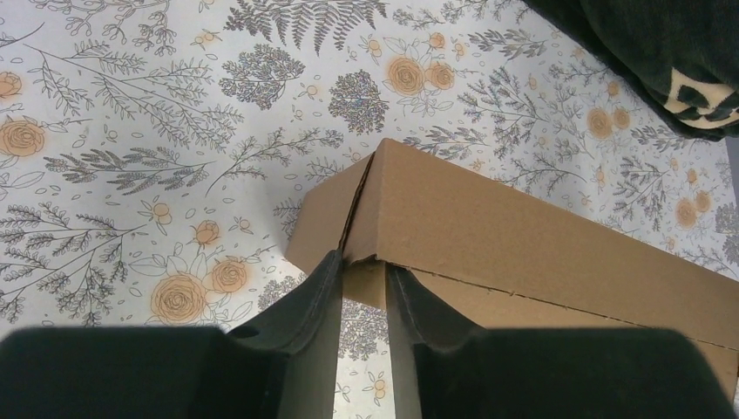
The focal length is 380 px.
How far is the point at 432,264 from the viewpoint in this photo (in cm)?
13.6

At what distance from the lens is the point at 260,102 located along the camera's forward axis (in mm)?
326

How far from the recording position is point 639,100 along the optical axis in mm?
487

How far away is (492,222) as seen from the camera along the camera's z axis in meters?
0.165

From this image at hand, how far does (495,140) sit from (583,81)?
0.524 feet

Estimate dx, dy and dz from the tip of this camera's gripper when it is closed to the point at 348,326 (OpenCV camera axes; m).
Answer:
(-0.019, 0.082, 0.185)

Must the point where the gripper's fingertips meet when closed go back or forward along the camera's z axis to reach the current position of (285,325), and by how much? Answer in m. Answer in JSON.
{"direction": "back", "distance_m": 0.071}

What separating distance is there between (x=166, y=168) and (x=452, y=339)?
29.5cm

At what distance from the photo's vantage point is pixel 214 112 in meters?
0.313

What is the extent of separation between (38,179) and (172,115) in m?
0.102

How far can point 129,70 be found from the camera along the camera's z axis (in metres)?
0.295

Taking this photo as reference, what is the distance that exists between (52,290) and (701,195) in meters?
0.733

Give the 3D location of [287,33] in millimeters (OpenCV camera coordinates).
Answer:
(-77, -164, 340)

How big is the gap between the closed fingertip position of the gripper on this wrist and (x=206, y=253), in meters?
0.201

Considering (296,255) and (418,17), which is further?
(418,17)

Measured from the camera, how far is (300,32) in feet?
1.129

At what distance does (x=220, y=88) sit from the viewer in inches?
12.46

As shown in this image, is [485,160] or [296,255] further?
[485,160]

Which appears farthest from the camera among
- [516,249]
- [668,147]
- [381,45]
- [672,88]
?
[668,147]

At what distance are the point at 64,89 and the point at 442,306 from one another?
0.332 m

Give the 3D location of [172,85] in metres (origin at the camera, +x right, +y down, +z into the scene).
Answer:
(-0.163, -0.105, 0.304)

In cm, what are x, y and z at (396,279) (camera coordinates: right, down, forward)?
(0.8, 2.0, 11.5)

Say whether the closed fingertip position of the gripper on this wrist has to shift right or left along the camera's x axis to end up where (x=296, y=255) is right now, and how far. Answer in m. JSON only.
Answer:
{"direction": "left", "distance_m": 0.054}

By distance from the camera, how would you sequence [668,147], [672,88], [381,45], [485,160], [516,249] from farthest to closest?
[668,147], [672,88], [485,160], [381,45], [516,249]

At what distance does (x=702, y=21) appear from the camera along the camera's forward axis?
1.216 ft

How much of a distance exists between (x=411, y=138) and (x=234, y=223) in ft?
0.606

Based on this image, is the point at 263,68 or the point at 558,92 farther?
the point at 558,92
